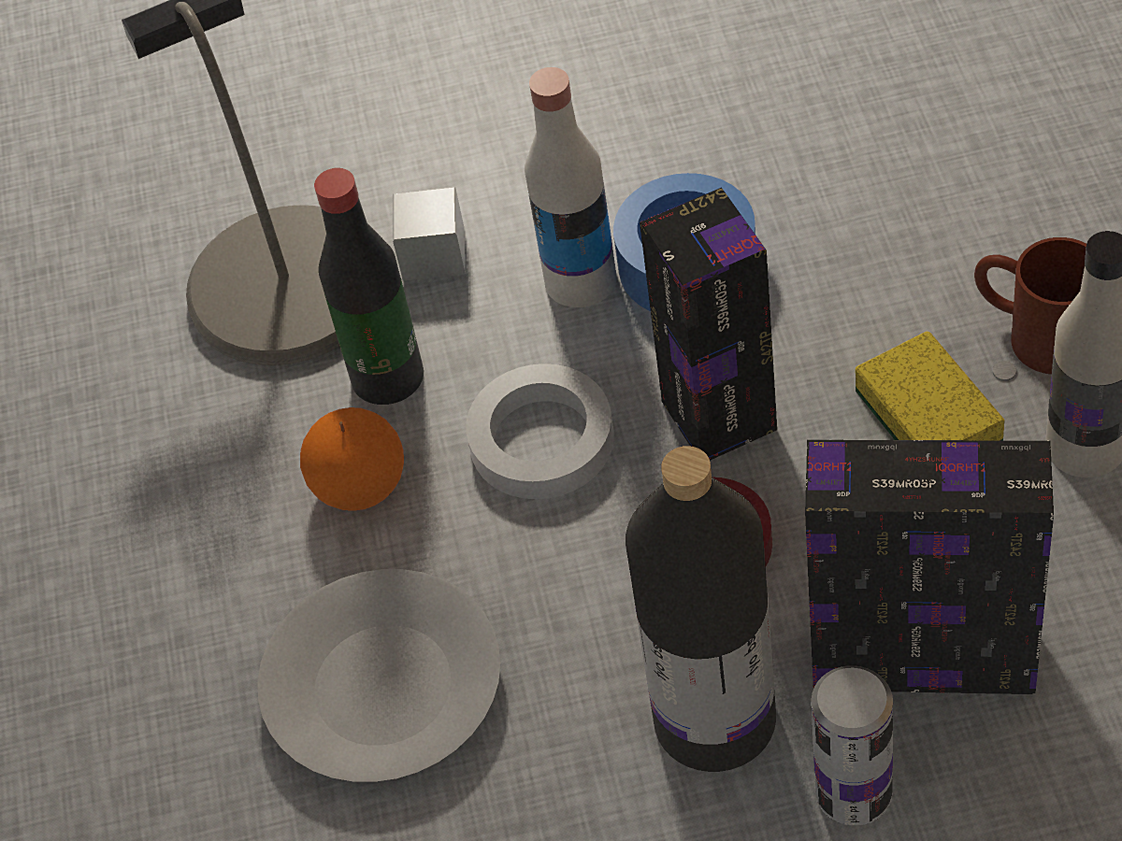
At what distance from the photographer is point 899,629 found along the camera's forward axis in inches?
63.45

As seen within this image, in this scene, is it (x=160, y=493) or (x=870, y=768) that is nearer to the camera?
(x=870, y=768)

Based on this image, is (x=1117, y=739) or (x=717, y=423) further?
(x=717, y=423)

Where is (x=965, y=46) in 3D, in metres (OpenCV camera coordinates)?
(0.354, -0.327, 2.055)

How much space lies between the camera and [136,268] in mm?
2005

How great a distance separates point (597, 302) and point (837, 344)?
0.200m

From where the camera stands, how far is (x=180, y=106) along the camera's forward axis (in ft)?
6.944

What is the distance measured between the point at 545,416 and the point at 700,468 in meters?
0.441

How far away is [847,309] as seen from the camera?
74.56 inches

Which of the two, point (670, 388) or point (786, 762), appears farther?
point (670, 388)

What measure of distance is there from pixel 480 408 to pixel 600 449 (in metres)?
0.105

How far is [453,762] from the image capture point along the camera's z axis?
66.39 inches

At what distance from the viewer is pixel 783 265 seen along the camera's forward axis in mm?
1929

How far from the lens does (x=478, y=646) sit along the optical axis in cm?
172.3

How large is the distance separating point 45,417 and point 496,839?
551 millimetres

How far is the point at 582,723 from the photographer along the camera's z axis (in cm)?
169.3

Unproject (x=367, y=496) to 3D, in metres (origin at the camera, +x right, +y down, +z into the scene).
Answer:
(-0.147, 0.058, 1.788)
